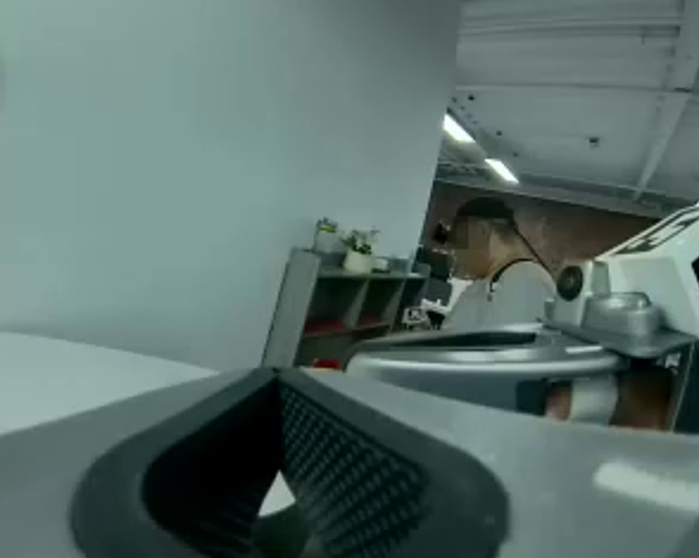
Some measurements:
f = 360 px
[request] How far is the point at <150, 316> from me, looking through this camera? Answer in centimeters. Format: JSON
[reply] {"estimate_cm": 87.7}
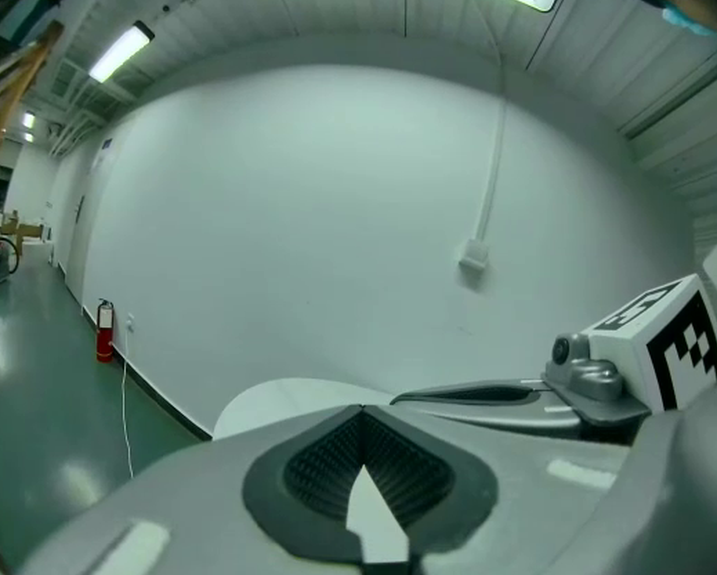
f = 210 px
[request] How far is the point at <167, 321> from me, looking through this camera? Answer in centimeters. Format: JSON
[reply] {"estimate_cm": 88.9}
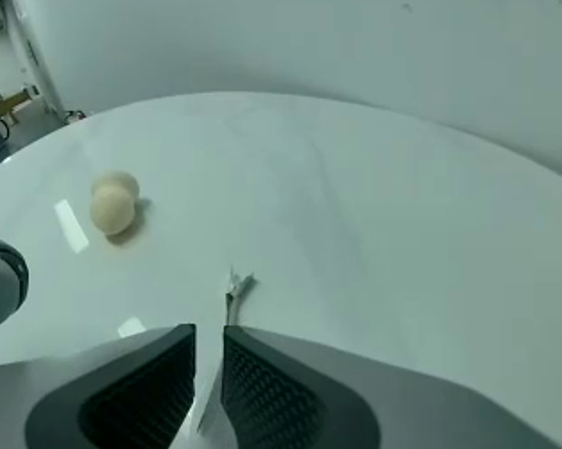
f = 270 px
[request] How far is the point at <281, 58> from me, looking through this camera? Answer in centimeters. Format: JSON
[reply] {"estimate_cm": 37.1}
